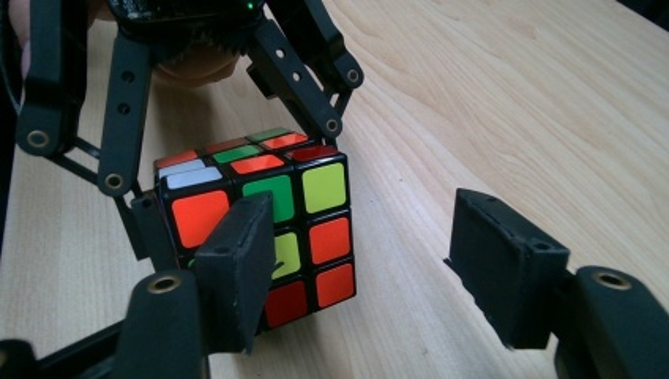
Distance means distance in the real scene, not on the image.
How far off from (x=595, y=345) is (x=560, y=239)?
0.164 meters

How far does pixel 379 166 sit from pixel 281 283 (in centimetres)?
11.4

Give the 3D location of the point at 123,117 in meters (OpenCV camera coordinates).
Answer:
(-0.066, -0.022, 0.107)

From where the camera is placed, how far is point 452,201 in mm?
200

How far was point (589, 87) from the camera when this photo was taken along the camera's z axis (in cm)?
29.2

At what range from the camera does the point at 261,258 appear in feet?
0.255

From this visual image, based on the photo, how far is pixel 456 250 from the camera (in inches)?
4.05

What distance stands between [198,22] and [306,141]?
53mm

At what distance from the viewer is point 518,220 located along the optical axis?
0.081 meters

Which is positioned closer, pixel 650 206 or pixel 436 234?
pixel 436 234

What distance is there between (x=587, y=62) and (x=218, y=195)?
1.223ft

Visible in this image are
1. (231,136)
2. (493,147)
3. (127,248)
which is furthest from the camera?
(493,147)

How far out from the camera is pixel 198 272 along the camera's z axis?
0.211ft

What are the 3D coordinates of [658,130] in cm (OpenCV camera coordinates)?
(25.5, -4.6, 26.8)

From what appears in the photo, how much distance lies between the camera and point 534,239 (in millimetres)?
73

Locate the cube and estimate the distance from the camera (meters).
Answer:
[311,213], 0.096 meters

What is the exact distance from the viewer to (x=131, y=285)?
149 mm

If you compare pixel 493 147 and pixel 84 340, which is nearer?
pixel 84 340
